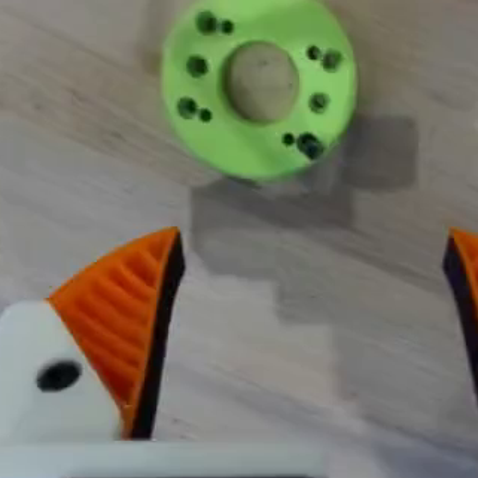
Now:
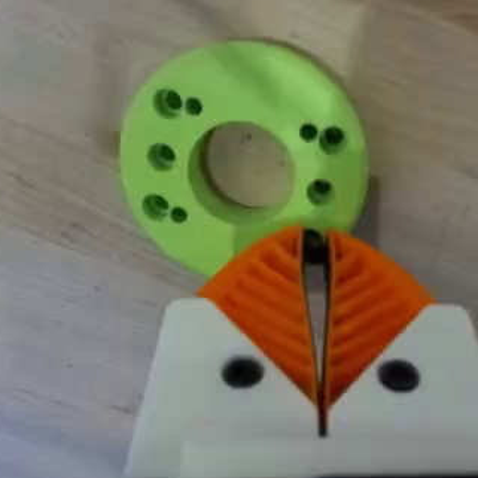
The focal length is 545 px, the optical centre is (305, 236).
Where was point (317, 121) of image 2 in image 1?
[321, 44]
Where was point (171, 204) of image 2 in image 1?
[200, 106]
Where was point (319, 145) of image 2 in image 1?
[321, 63]
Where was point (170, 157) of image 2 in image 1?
[203, 68]
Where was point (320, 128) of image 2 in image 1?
[323, 50]
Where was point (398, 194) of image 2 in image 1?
[380, 113]
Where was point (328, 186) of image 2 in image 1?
[325, 99]
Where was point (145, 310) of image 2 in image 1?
[169, 212]
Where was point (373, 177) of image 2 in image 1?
[361, 96]
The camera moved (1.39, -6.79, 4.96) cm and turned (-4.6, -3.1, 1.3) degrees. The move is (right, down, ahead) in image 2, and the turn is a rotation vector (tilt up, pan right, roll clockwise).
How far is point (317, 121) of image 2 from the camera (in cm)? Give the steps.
In image 1: (321, 44)
Lens distortion: small
Without the rotation = (321, 44) rotated by (4.6, 3.1, -1.3) degrees = (347, -8)
Disparity in y = -8 - 121 = -129 px
Pixels from centre = -8 - 236 = -244 px
Depth = (focal length * move down - pixels from centre * move ahead) / disparity = (545 * (-6.79) - (-244) * 4.96) / (-129) = (-3700.55 - (-1210.24)) / (-129) = -2490.31 / (-129) = 19.3 cm
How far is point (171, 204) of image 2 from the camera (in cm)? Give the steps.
In image 1: (200, 106)
Lens distortion: small
Without the rotation = (200, 106) rotated by (4.6, 3.1, -1.3) degrees = (225, 62)
Disparity in y = 62 - 204 = -142 px
Pixels from centre = 62 - 236 = -174 px
Depth = (focal length * move down - pixels from centre * move ahead) / disparity = (545 * (-6.79) - (-174) * 4.96) / (-142) = (-3700.55 - (-863.04)) / (-142) = -2837.51 / (-142) = 20.0 cm
